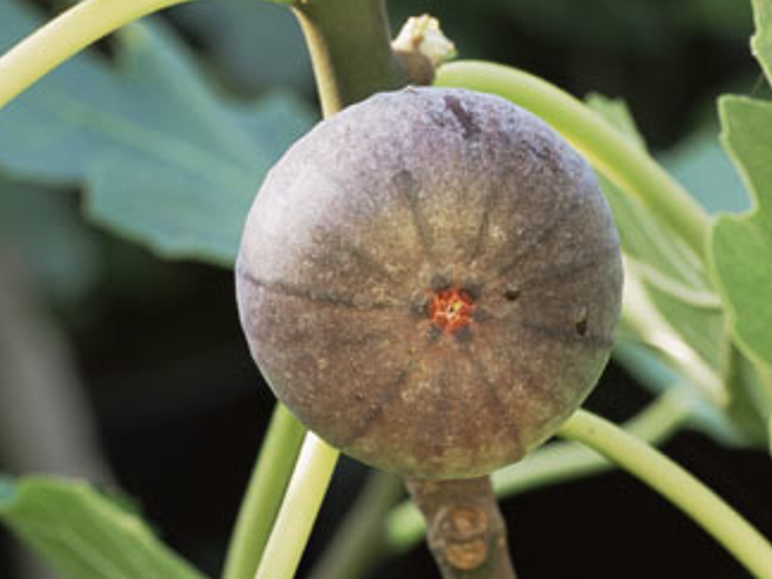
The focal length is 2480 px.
What's the as-the-crow-flies distance from the ripe fig at pixel <432, 279> to the point at <606, 258>?
=> 24 millimetres
How far are the point at <456, 346> and the point at <489, 148> from each other?
[1] 25 millimetres
[2] 12 millimetres
=> [1]
Compute the depth of the ripe fig at pixel <432, 279> in camera coordinates.
[1] 615 millimetres
[2] 303 millimetres
[3] 1249 millimetres
=> [2]
How far away does the point at <456, 346> sit from the point where this was shot?
[1] 454 millimetres
[2] 203 millimetres
[3] 304 millimetres
=> [3]
